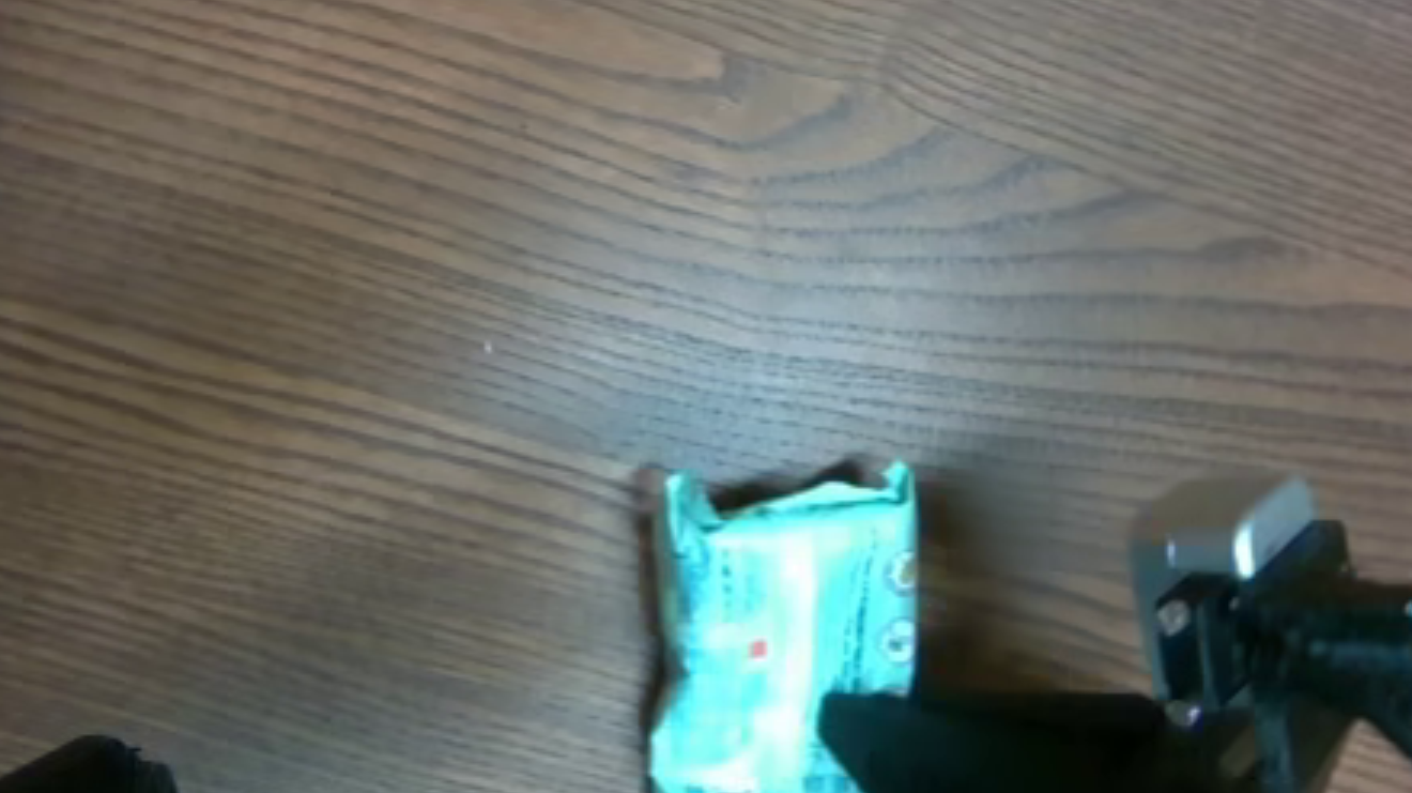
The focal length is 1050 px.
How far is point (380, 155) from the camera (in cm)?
29.0
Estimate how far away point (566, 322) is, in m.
0.298
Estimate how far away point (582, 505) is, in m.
0.300
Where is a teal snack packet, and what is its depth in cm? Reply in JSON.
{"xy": [784, 573], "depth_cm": 27.7}
